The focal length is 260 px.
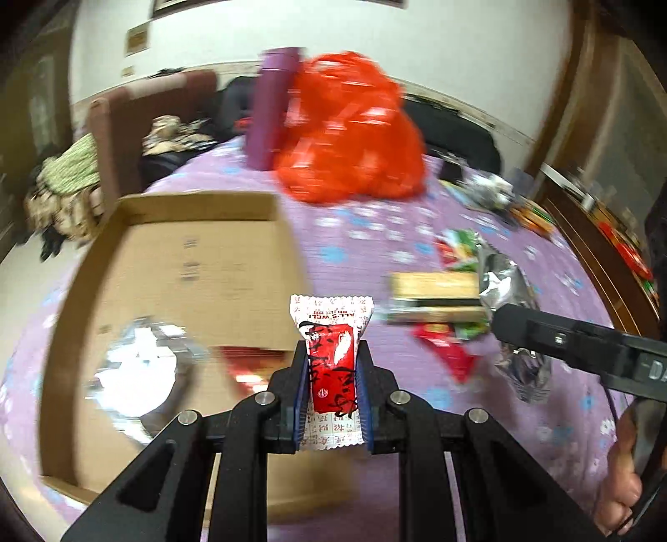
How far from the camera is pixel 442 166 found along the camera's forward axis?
20.29 inches

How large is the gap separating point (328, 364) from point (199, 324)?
5.10 inches

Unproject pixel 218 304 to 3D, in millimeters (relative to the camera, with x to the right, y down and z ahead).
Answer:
(-97, 21, 202)

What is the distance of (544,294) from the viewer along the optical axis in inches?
12.38

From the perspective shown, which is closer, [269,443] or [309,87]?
[269,443]

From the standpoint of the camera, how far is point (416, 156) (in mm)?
372

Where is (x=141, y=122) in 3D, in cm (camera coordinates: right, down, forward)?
(-95.2, -78.8, 82.4)

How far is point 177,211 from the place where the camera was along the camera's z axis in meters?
0.255

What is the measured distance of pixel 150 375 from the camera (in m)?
0.124

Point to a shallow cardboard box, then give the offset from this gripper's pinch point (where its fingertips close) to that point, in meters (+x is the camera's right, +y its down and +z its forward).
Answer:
(196, 267), offset (-0.131, -0.048, 0.093)

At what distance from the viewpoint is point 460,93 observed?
120.4 centimetres

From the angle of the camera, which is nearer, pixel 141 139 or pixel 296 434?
pixel 296 434

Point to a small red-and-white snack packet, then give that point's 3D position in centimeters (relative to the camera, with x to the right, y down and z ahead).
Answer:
(332, 359), at (0.0, 3.4, 10.8)

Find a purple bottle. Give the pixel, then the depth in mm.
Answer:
(271, 109), 330 mm

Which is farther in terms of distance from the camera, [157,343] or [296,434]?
[157,343]

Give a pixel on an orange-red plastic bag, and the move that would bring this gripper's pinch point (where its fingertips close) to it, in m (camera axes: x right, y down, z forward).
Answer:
(350,129), offset (0.025, -0.239, 0.174)

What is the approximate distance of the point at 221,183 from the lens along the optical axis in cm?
33.5

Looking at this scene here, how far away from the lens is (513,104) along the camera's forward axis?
1.130 metres

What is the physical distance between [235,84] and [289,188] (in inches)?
58.91

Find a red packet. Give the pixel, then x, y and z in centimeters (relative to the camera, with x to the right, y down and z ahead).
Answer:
(254, 363), at (-4.8, 5.1, 14.8)

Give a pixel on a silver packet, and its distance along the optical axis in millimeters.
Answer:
[138,371], 122 millimeters

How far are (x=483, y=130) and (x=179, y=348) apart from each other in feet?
5.993

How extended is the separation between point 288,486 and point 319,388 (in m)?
0.089
